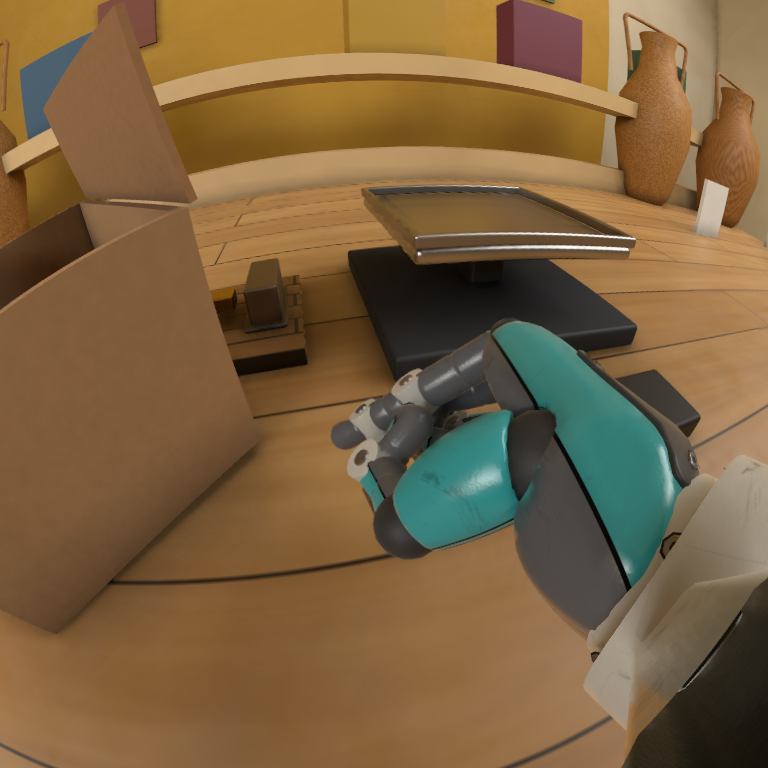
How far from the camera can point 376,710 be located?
0.085 meters

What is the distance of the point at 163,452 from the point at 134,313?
0.055 m

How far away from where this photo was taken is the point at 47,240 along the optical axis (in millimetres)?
145

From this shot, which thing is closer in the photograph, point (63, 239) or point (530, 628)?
point (530, 628)

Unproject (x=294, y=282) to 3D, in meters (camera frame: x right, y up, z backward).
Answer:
(-0.074, 0.084, -0.295)

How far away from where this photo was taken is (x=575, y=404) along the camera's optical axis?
5.3cm

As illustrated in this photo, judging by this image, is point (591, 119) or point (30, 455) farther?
point (591, 119)

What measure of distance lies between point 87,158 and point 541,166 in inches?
40.78

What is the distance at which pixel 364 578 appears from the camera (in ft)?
0.404

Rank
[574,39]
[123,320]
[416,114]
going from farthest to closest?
[416,114] > [574,39] > [123,320]

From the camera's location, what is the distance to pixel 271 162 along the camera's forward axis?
708 millimetres

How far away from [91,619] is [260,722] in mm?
83

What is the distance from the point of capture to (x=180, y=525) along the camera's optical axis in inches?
5.42

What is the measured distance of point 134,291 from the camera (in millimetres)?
90

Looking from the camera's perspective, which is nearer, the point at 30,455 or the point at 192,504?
the point at 30,455

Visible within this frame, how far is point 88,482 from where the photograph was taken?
0.310 feet

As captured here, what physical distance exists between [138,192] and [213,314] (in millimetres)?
63

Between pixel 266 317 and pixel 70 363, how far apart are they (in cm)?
15.9

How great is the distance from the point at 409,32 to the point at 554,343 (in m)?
0.909

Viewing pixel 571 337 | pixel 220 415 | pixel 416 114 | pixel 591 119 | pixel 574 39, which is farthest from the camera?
pixel 591 119

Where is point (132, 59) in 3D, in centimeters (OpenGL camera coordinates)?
(-6.6, 8.5, -5.4)

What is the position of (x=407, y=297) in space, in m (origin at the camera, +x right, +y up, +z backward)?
(0.016, 0.060, -0.253)

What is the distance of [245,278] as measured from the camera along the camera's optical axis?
341 mm
